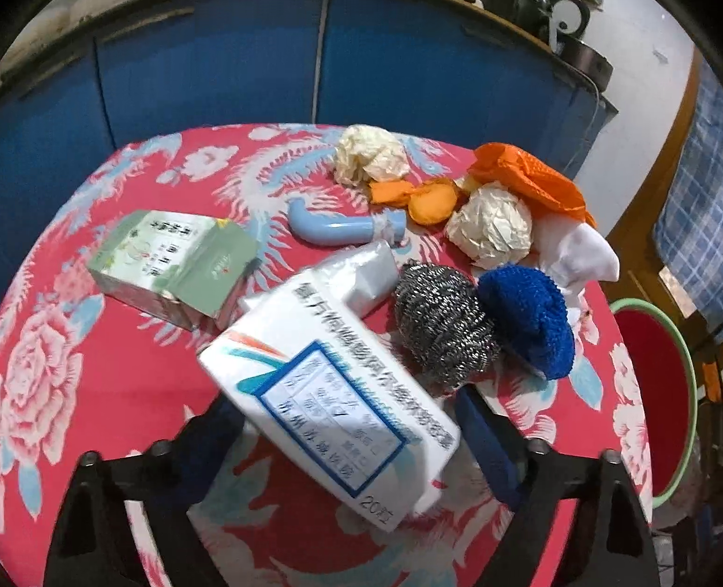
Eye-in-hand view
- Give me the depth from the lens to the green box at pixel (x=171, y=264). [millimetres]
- 123 millimetres
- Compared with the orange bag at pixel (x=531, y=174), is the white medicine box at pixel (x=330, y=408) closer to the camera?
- yep
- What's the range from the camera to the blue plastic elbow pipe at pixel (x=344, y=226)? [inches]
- 6.5 inches
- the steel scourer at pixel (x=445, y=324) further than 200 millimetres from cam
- nope
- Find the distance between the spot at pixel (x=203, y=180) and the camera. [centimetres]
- 21.2 centimetres
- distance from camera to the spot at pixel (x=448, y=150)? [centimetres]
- 30.0 centimetres
